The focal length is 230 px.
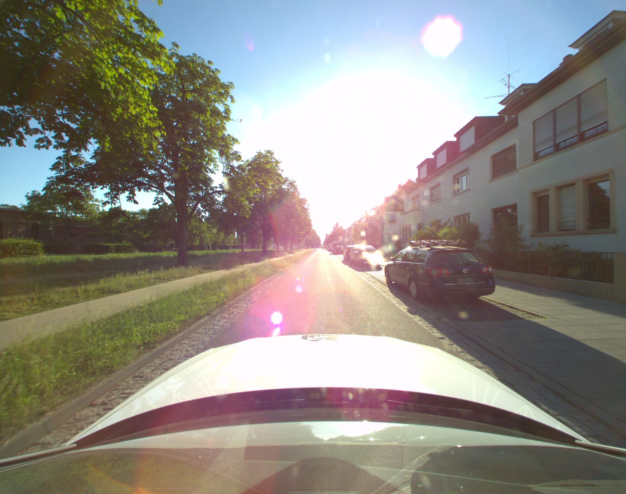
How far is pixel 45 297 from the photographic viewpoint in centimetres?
603

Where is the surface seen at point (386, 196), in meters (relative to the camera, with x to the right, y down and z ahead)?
(11.73, -8.21, 39.65)

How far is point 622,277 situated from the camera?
5.42m

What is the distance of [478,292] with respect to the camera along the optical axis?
5.50 meters

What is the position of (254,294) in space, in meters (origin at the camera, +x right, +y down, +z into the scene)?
(-2.12, 1.63, 7.93)

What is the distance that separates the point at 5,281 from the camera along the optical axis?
885 cm

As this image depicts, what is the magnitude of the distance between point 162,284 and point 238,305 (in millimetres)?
4355

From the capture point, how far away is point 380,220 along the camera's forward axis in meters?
40.3

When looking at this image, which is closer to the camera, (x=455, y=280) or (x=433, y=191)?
(x=455, y=280)

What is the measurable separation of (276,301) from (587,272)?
883 cm

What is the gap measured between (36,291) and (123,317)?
417 cm

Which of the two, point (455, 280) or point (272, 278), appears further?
point (272, 278)

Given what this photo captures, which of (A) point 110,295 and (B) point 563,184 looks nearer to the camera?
(A) point 110,295

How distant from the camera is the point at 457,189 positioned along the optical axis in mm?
19146

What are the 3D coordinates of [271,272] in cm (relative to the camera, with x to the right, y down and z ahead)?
(-241, 139, 1232)

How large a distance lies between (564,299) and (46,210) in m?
56.8

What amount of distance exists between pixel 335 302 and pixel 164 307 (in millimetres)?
4037

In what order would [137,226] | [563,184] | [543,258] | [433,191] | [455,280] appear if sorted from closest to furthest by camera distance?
[455,280] → [543,258] → [563,184] → [433,191] → [137,226]

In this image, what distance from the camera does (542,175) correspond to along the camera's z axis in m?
9.43

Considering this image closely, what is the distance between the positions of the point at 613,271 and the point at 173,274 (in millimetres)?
14547

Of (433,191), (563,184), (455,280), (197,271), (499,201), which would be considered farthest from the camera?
(433,191)

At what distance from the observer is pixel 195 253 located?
21.6 meters

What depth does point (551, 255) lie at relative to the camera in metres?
7.41
